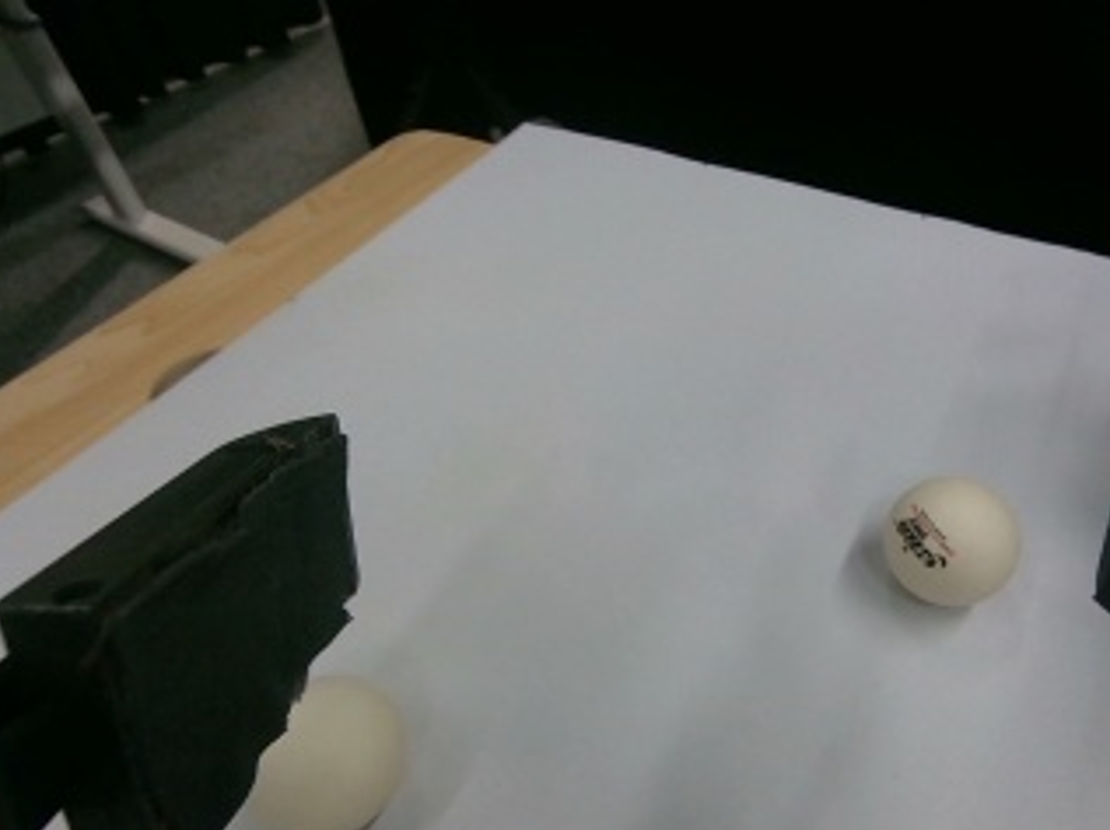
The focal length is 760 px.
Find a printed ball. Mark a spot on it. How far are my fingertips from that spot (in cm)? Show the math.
Where the fingertips would meet: pixel (724, 464), depth ≈ 11.2 cm
Printed ball: pixel (954, 541), depth ≈ 21.6 cm
Ahead = object depth − fingertip depth = 21.6 − 11.2 = 10.4 cm
Right of the fingertips ≈ 7.6 cm
Down from the fingertips ≈ 2.8 cm
Total distance = √(ahead² + right² + down²) = √(10.4² + 7.6² + 2.8²) = 13.2 cm
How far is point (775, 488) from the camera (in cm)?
27.5
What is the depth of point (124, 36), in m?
1.76
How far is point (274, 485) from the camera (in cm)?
7.3
